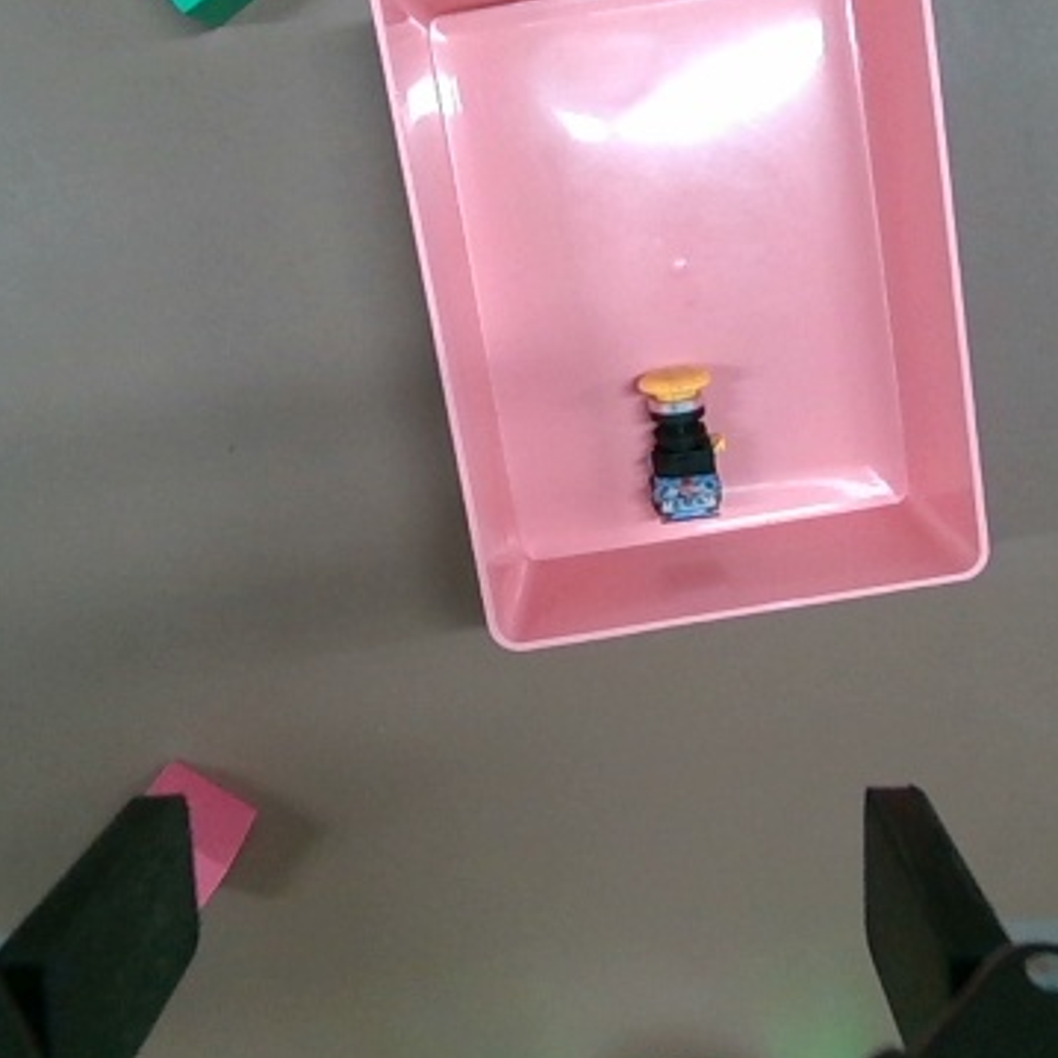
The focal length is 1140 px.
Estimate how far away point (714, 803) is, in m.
0.673
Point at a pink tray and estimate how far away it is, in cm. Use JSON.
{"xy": [673, 134], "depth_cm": 59.7}
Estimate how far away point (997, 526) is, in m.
0.641
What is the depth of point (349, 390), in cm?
62.2
